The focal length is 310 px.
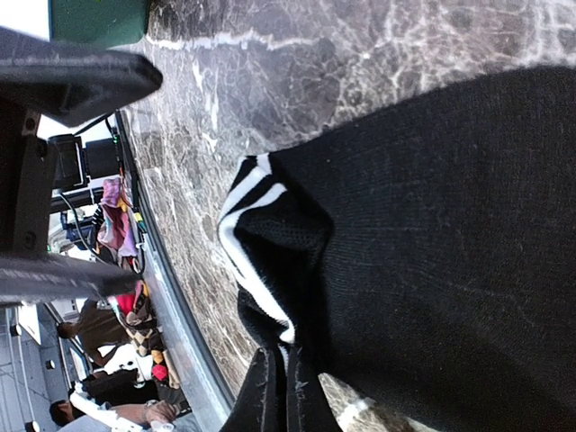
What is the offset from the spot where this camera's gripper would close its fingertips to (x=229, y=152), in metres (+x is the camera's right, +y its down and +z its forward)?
(-0.021, -0.078, 0.032)

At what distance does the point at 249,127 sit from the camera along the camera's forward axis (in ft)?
0.349

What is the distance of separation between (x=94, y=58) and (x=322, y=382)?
0.413ft

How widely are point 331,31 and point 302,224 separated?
49mm

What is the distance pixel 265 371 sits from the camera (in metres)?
0.079

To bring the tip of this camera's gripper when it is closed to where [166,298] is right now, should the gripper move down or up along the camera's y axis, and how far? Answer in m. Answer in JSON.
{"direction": "down", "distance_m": 0.051}

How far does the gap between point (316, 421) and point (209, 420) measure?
44.4 cm

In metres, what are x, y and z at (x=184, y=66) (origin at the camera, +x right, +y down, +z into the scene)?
(-0.053, -0.083, 0.152)

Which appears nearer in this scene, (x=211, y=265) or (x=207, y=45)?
(x=207, y=45)

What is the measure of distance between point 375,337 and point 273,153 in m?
0.060

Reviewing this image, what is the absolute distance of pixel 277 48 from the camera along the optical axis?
8.2 cm

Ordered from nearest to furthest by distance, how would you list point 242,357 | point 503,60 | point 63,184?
point 503,60 < point 242,357 < point 63,184

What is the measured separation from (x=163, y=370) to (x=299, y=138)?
26.95 inches

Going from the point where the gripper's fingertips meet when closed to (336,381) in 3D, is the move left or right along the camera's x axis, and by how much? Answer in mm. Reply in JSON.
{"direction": "right", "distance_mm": 19}

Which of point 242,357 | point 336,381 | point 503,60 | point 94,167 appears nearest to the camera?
point 503,60

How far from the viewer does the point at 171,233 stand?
261 mm

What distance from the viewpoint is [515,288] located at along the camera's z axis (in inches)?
1.60

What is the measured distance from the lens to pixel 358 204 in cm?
6.8

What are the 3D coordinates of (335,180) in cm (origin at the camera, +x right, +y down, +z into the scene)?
(1.3, -0.8, 7.3)

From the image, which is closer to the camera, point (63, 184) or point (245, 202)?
point (245, 202)

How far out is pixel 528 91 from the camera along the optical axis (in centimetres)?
3.4

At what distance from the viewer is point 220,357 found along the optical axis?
0.736 feet

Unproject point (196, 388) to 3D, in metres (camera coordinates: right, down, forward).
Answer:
(-0.119, 0.248, 0.385)

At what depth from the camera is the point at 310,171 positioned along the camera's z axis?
0.080m

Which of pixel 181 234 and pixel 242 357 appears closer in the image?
pixel 242 357

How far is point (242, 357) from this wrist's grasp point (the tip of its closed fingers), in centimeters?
9.2

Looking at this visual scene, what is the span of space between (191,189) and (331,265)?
12.6cm
